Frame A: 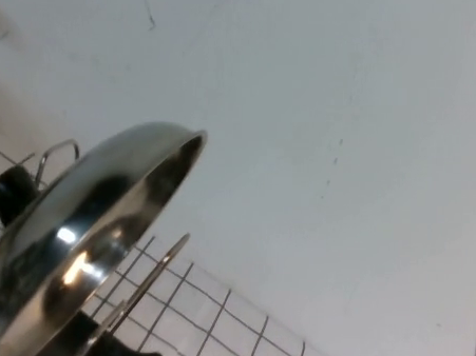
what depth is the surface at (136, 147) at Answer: Roughly 14.0 inches
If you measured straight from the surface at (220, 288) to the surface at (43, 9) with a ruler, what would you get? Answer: Roughly 12.6 inches
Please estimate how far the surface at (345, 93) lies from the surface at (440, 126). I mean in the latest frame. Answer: Roughly 3.3 inches
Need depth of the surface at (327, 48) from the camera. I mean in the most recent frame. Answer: Roughly 20.4 inches
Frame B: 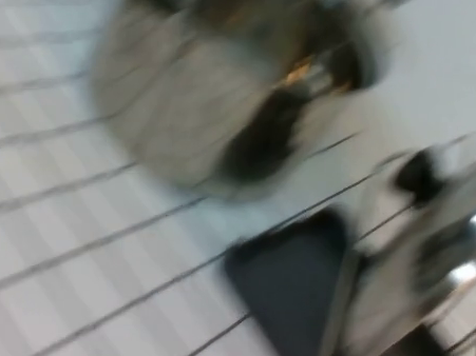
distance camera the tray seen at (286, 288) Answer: Roughly 19.7 inches
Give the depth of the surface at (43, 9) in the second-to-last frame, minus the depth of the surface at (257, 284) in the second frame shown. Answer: 3.9 inches
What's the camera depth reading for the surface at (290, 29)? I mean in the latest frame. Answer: Roughly 24.0 inches
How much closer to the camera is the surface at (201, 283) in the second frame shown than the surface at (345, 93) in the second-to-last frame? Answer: 2.8 inches
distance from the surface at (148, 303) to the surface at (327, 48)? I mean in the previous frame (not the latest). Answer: Roughly 11.2 inches
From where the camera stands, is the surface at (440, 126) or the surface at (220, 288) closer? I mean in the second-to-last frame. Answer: The surface at (440, 126)
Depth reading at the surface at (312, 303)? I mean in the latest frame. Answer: Roughly 19.8 inches
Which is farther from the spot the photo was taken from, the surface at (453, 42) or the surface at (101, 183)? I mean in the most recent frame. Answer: The surface at (453, 42)
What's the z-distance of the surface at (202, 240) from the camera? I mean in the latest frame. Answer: Roughly 19.3 inches
